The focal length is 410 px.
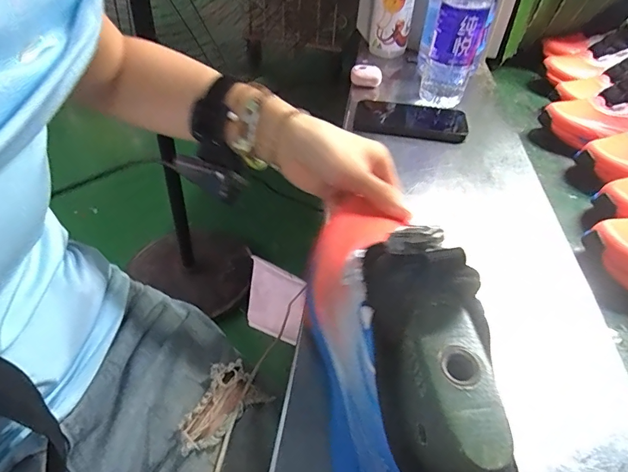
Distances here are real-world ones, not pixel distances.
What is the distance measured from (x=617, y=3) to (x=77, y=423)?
1.025 meters

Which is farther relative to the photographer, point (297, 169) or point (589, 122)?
point (589, 122)

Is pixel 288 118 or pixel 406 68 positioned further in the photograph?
pixel 406 68

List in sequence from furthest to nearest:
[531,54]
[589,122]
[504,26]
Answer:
[531,54]
[504,26]
[589,122]

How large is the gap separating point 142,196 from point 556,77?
0.925m

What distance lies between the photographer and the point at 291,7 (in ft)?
7.242

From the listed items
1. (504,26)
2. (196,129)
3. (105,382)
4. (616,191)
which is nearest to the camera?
(105,382)

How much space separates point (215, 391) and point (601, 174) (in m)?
0.523

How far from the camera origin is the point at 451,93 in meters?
0.591

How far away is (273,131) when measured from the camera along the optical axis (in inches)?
13.02

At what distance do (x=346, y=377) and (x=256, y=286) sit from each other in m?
0.883

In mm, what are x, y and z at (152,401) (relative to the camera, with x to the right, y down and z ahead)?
(-133, 136, 335)

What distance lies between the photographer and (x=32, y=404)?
260mm

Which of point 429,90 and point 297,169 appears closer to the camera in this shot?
point 297,169

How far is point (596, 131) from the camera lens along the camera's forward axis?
0.561 meters

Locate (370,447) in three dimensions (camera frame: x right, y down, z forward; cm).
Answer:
(2.6, 9.6, 18.4)

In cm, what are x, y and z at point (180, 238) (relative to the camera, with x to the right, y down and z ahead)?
(-38.4, 0.9, 116.9)

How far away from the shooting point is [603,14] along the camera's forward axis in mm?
787

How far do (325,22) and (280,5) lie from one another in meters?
0.288

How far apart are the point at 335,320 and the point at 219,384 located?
0.143m

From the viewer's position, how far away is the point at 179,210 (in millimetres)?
1121

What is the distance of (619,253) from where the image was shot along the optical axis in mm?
367

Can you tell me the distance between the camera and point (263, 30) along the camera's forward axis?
2.338 meters
